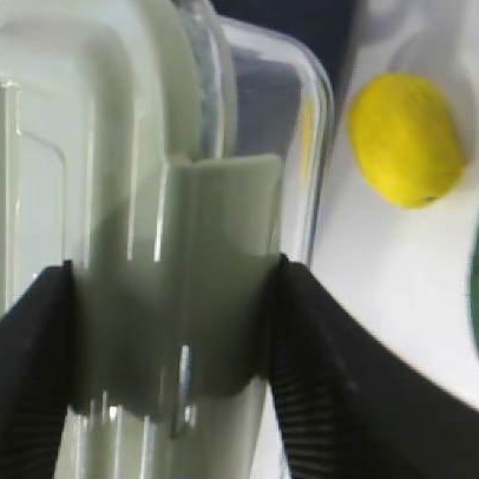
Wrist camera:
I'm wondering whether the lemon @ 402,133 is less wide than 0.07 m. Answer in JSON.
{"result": true}
